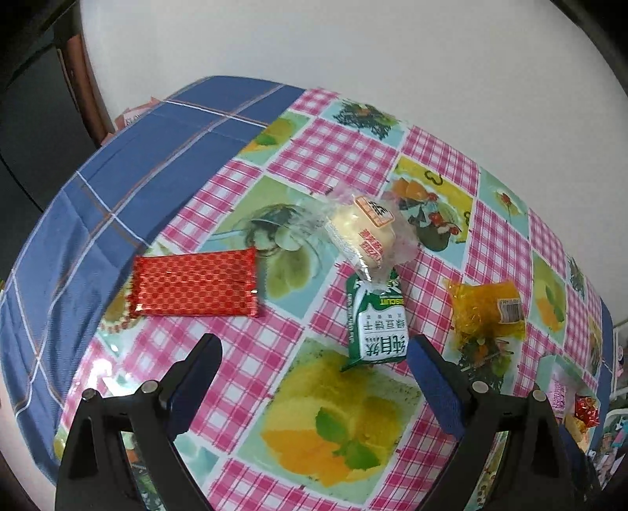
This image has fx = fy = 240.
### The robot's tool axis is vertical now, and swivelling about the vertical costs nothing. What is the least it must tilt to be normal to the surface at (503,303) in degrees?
approximately 2°

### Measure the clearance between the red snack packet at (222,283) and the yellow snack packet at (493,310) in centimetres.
approximately 17 cm

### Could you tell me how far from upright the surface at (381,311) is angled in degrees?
approximately 86°

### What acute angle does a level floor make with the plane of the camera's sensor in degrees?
approximately 28°

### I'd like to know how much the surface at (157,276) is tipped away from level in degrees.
approximately 2°

